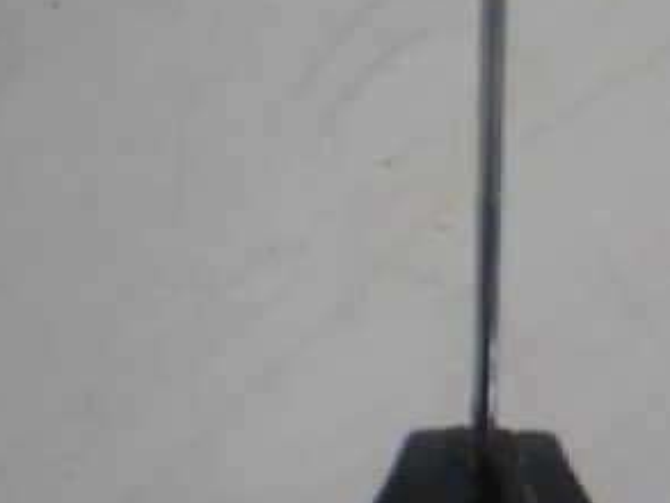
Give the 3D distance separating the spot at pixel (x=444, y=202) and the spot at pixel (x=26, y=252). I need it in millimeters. 66 mm
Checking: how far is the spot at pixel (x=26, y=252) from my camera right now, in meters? 0.182 m
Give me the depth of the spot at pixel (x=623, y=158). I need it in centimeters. 15.2 cm
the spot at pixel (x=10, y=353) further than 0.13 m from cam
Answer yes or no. yes
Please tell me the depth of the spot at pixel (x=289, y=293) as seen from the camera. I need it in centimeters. 17.1 cm
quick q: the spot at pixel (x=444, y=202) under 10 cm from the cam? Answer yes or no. no
